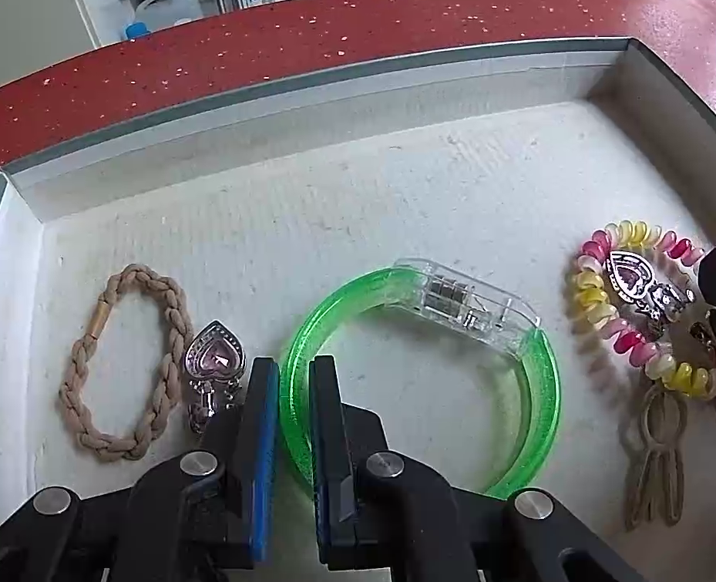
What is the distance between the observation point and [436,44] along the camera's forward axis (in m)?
0.233

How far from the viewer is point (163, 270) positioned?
0.156 meters

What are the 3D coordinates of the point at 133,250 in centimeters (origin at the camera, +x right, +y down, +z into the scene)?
(-8.2, -1.4, 16.0)

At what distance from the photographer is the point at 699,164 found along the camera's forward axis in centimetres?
16.6

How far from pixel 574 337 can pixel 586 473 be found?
4.3 centimetres

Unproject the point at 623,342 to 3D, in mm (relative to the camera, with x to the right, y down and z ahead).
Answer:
(81, 17, 127)

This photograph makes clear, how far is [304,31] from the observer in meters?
0.243

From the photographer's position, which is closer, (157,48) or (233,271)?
(233,271)

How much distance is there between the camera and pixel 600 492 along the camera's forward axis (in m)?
0.116

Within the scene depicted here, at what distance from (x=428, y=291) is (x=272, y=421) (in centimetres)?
6.1

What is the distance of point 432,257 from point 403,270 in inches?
0.90

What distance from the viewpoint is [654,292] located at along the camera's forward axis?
140 mm

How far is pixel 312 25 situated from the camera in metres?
0.247

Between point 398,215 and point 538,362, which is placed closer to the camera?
point 538,362

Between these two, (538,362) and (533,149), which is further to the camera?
(533,149)

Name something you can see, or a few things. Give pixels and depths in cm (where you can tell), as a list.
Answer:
- purple heart pendant [215, 366]: 13.1 cm
- beige looped hair tie [658, 455]
- green bangle [539, 393]
- shallow white tray [292, 154]: 18.2 cm
- beige braided band [126, 362]

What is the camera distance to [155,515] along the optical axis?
0.065m

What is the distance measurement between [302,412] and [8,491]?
97 mm
